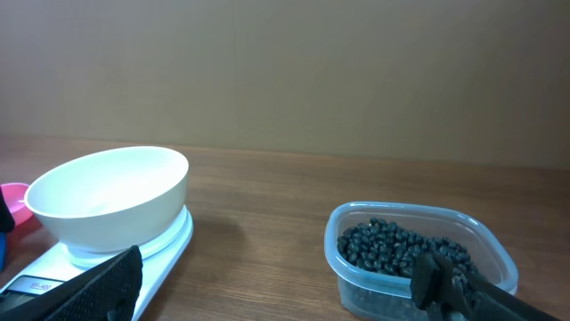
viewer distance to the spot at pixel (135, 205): 275 millimeters
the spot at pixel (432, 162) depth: 588 millimeters
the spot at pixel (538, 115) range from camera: 525 millimeters
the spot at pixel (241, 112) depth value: 630 millimeters
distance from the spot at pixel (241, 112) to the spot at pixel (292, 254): 364 millimeters
